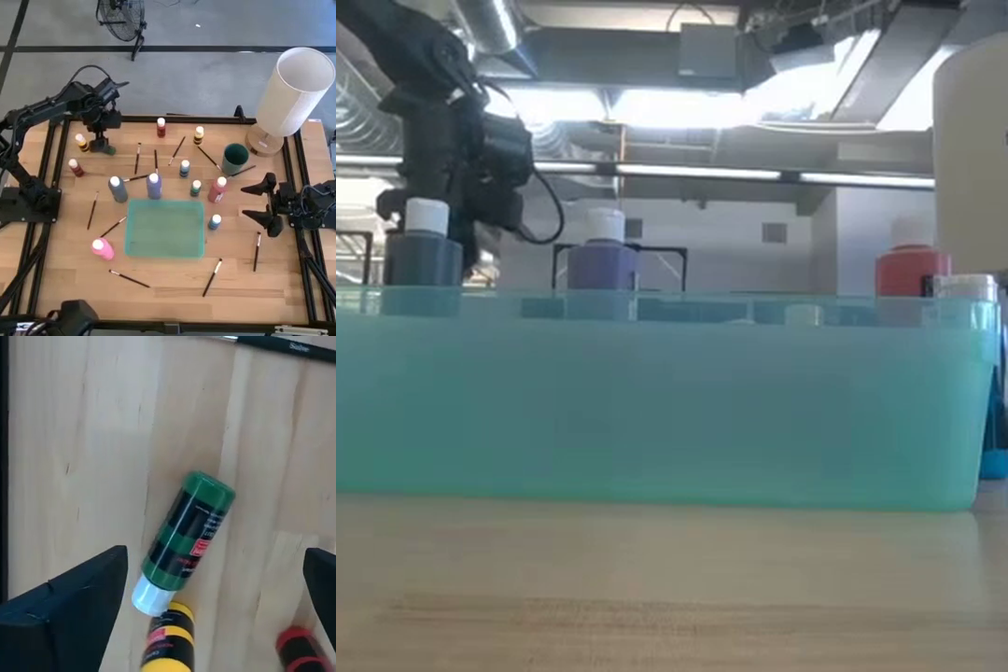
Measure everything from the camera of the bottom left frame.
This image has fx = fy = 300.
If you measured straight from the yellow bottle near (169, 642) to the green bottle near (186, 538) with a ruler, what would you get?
6.5cm
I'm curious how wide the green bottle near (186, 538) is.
3.2cm
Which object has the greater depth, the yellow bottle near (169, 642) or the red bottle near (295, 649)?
The red bottle
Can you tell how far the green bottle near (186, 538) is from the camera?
18.7cm
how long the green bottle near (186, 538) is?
10.1cm
